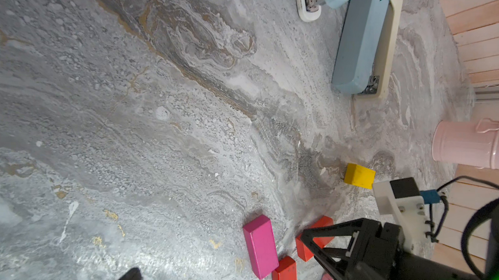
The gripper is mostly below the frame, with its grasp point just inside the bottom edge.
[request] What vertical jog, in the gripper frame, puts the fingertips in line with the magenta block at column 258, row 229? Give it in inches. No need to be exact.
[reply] Move the gripper 3 in down.
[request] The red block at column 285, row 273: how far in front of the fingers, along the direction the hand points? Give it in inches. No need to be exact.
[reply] About 4 in.
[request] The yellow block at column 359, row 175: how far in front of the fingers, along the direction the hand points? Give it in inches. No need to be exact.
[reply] About 8 in.
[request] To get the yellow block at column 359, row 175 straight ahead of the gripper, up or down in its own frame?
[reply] The gripper should go down.
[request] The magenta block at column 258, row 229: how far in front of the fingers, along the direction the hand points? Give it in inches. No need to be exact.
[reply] About 4 in.
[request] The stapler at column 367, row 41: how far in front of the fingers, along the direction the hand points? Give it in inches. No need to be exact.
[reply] About 8 in.
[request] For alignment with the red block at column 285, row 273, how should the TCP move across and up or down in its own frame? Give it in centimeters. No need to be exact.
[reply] The gripper should go 4 cm right and 14 cm down.
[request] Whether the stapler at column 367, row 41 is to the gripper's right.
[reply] yes
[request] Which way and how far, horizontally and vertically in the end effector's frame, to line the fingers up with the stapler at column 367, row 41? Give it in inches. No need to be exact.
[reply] Aligning the claw with the stapler at column 367, row 41 in the gripper's frame takes 5 in right and 3 in up.
